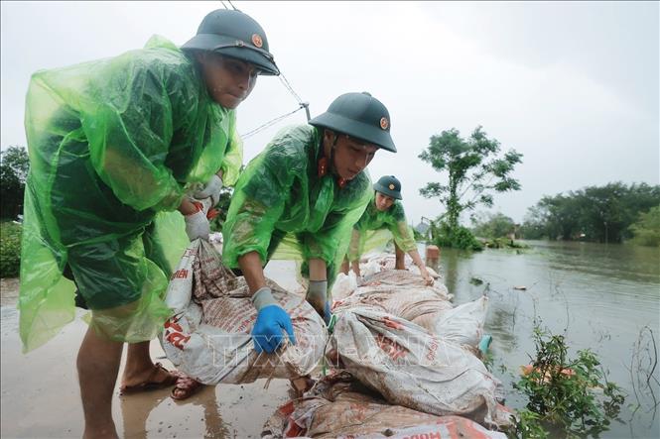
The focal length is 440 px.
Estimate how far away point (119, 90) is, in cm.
115.4
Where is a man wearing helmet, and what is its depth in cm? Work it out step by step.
Pixel: (304, 204)
Edge pixels: (256, 349), (359, 93)
Apparent size = √((359 - 256)² + (349 - 93)²) = 276 px
Physical size ≈ 92.1 cm
Distance from the camera = focal length · physical size / apparent size = 440 · 92.1 / 276 = 146.8 cm
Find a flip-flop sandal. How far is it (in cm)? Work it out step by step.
Pixel: (151, 382)
Edge pixels: (119, 392), (177, 373)
Apparent size = √((177 - 119)² + (392 - 373)²) = 61 px
Physical size ≈ 25.0 cm
Distance from the camera = focal length · physical size / apparent size = 440 · 25.0 / 61 = 180.3 cm
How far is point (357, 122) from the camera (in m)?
1.428
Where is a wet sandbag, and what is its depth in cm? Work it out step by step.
Pixel: (414, 365)
Edge pixels: (334, 327), (507, 414)
Apparent size = √((507 - 334)² + (414 - 327)²) = 194 px
Physical size ≈ 62.3 cm
Distance from the camera = focal length · physical size / apparent size = 440 · 62.3 / 194 = 141.3 cm
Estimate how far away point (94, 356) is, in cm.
130.5
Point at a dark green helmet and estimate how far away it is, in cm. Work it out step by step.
Pixel: (234, 39)
Edge pixels: (199, 25), (279, 70)
Apparent size = √((279 - 199)² + (70 - 25)²) = 92 px
Physical size ≈ 26.8 cm
Distance from the camera = focal length · physical size / apparent size = 440 · 26.8 / 92 = 128.2 cm
